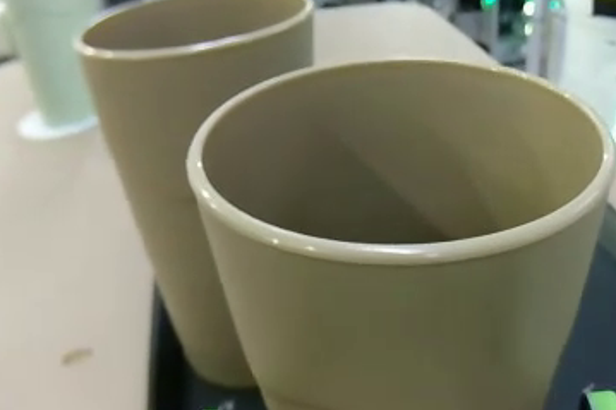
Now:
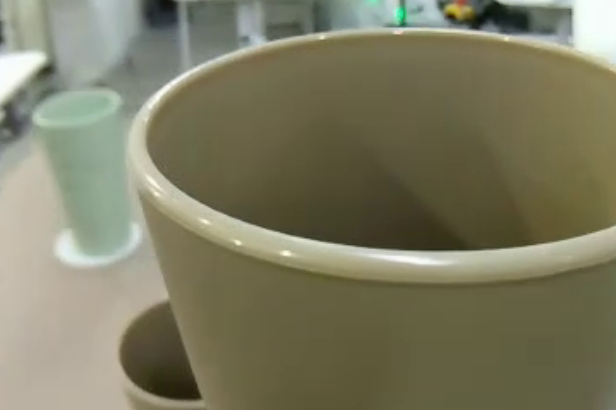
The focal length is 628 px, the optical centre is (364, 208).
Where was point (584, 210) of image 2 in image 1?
moved
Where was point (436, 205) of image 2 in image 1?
moved
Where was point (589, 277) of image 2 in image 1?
on the gripper
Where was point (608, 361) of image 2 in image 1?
on the gripper
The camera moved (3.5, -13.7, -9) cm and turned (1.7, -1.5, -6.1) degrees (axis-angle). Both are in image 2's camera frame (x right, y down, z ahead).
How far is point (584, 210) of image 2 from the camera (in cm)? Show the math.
In image 1: it moved, so can't triangulate
Estimated depth ≈ 11.3 cm
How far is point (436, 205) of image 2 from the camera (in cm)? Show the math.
In image 1: it moved, so can't triangulate
Estimated depth ≈ 13.4 cm
